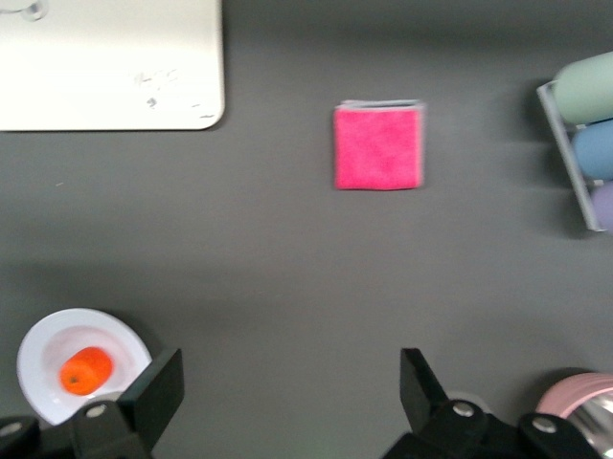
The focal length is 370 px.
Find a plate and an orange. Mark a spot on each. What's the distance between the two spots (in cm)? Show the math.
Plate: at (43, 339), depth ≈ 58.2 cm
Orange: at (86, 370), depth ≈ 55.9 cm
Difference across the image ≈ 9.2 cm
Depth difference = 58.2 - 55.9 = 2.3 cm
Total distance = sqrt(difference across the image^2 + depth difference^2) = sqrt(9.2^2 + 2.3^2) = 9.5 cm
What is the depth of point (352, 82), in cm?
52.2
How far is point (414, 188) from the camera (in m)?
0.54
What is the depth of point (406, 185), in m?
0.53
